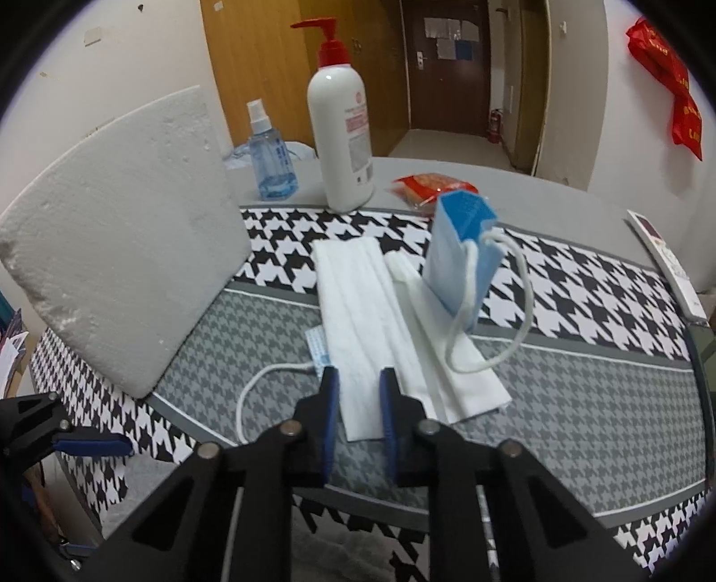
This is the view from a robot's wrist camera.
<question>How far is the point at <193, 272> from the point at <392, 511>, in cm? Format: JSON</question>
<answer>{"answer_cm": 19.6}</answer>
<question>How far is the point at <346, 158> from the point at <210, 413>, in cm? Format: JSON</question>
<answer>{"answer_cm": 22.6}</answer>
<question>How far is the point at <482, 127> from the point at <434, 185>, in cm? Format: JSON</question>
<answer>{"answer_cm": 360.5}</answer>
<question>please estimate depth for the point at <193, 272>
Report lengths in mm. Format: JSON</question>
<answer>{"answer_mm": 174}</answer>
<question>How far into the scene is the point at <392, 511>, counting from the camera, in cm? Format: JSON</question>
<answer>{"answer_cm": 9.9}</answer>
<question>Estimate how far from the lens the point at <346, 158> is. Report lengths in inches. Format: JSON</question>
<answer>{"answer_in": 8.7}</answer>
